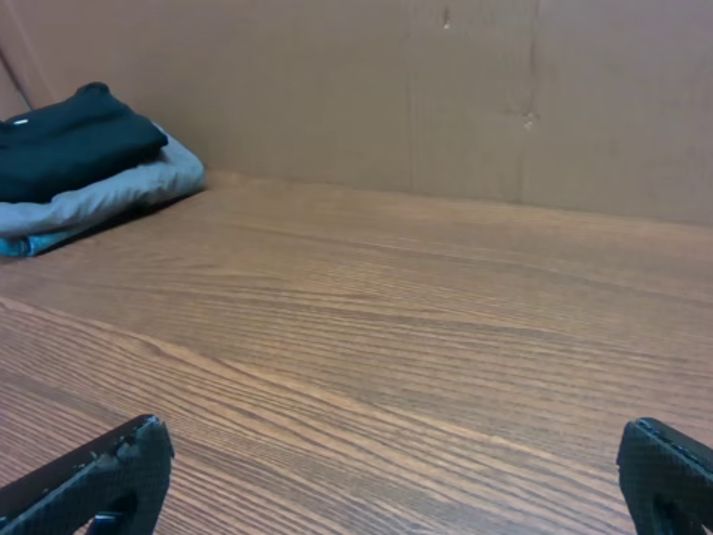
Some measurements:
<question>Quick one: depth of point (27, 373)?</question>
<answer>Looks like 0.400 m.</answer>
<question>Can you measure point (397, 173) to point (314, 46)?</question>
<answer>It's about 0.193 m.</answer>
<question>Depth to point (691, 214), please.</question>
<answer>It's about 0.513 m away.</answer>
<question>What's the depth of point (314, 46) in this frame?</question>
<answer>Depth: 0.619 m.</answer>
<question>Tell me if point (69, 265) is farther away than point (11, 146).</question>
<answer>no</answer>
